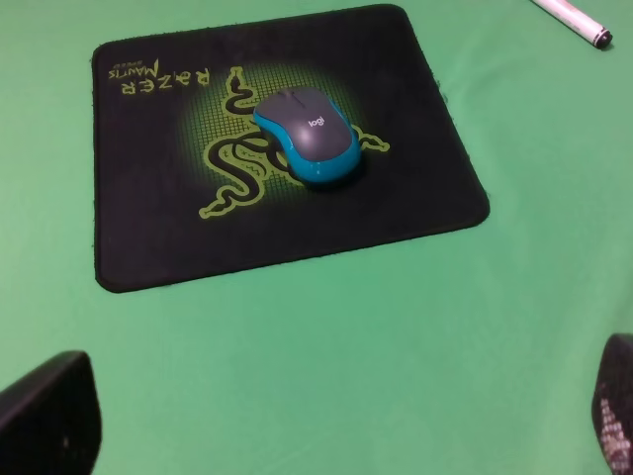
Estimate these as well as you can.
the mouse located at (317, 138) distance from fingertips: 31.0 centimeters
